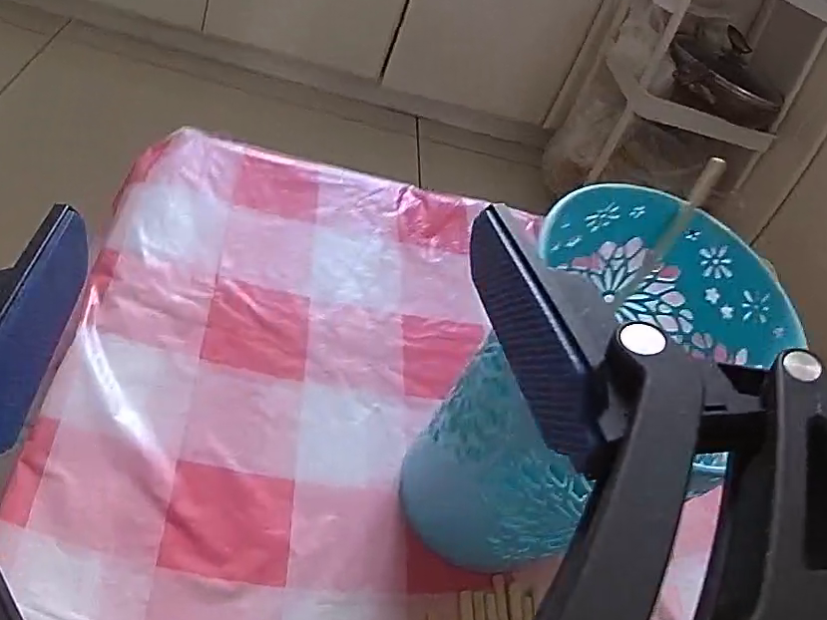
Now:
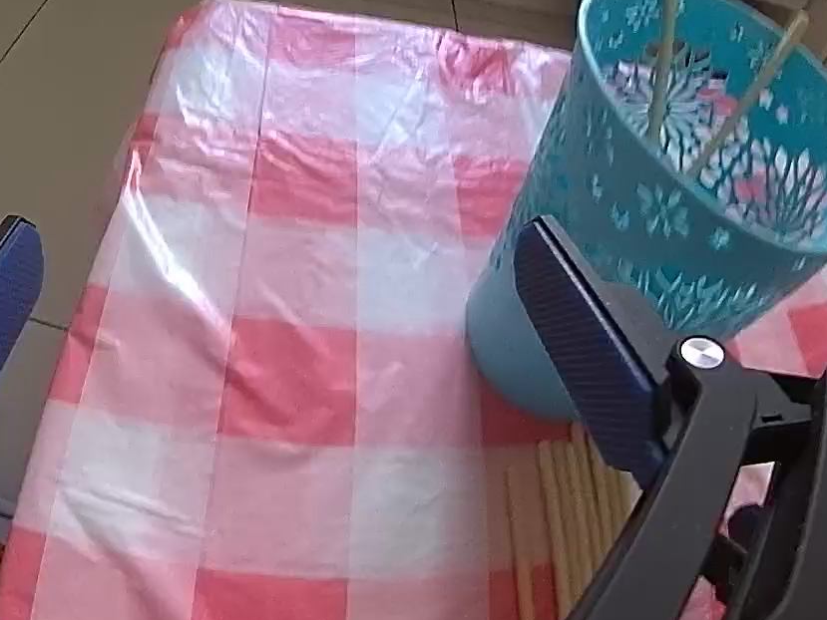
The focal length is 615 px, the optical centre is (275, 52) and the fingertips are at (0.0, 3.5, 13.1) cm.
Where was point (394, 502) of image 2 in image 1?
out of view
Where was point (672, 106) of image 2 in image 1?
[621, 296]
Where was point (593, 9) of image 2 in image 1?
[556, 219]
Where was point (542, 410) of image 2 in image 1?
[466, 561]
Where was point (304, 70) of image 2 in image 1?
[266, 217]
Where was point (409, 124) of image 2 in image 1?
[364, 281]
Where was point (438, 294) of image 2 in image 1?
[376, 451]
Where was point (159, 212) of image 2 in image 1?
[113, 352]
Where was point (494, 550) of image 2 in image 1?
out of view
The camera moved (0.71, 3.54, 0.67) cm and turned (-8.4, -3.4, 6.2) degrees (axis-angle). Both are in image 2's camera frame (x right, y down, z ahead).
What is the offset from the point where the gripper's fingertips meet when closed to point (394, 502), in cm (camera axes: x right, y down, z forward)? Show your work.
In image 1: out of view, so can't triangulate
Estimated depth ≈ 18.6 cm
Right of the camera ≈ 4.6 cm
Down from the camera ≈ 17.3 cm
Offset = (right, down, depth) - fingertips = (4.6, 17.3, 18.6) - (0.0, 3.5, 13.1) = (4.6, 13.8, 5.5) cm
Between the fingers? no
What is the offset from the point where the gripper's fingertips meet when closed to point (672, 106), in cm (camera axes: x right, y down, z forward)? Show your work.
In image 1: (621, 296)
Lens distortion: too large to triangulate
Estimated depth ≈ 22.4 cm
Right of the camera ≈ 17.1 cm
Down from the camera ≈ 2.3 cm
Offset = (right, down, depth) - fingertips = (17.1, 2.3, 22.4) - (0.0, 3.5, 13.1) = (17.1, -1.2, 9.3) cm
Between the fingers? no
